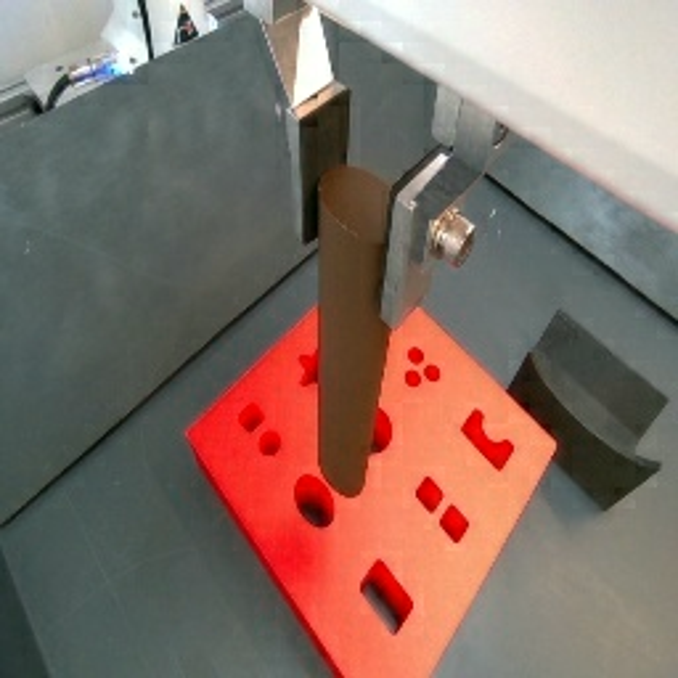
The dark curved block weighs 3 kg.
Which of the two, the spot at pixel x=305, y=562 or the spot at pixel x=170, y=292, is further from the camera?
The spot at pixel x=170, y=292
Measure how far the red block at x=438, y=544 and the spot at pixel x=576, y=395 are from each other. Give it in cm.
23 centimetres
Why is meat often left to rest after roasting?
Resting lets the juices settle back through the meat, so it stays moist when it's cut.
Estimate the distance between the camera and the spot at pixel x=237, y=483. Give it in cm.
33 centimetres
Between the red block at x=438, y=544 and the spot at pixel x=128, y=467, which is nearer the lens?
The red block at x=438, y=544
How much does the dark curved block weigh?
The dark curved block weighs 3 kg.
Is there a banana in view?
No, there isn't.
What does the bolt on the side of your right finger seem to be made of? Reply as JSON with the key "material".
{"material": "metal"}
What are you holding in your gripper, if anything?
I'm holding a long brown cylinder.
